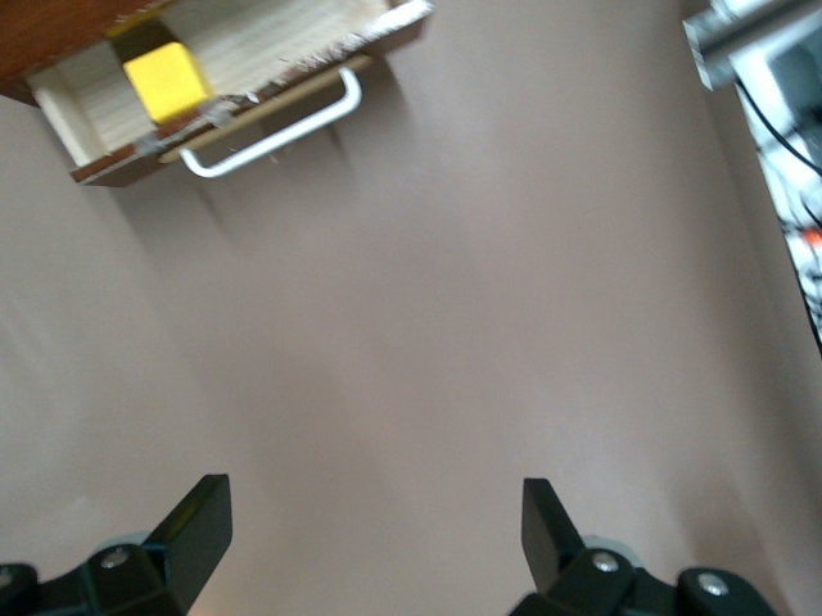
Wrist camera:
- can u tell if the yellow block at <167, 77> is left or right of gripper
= left
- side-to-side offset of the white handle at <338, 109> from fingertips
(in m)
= left by 0.055
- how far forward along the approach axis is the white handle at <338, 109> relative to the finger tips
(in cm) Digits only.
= 31.5
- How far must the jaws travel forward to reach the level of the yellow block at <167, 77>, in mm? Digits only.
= 279
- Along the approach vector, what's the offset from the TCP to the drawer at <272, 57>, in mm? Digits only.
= 330
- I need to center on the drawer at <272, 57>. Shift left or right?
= left
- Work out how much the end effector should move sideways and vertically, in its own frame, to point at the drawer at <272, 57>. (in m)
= left by 0.118, up by 0.260
